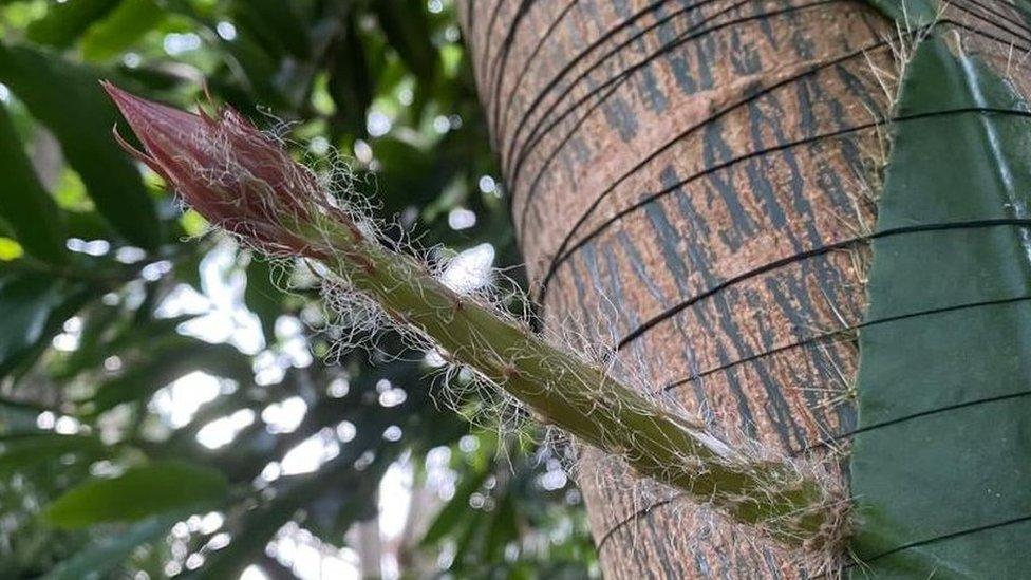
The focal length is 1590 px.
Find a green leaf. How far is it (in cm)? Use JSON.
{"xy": [138, 494], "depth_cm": 129.1}
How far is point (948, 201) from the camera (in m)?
0.78
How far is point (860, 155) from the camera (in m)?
0.83
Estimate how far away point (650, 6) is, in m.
0.92
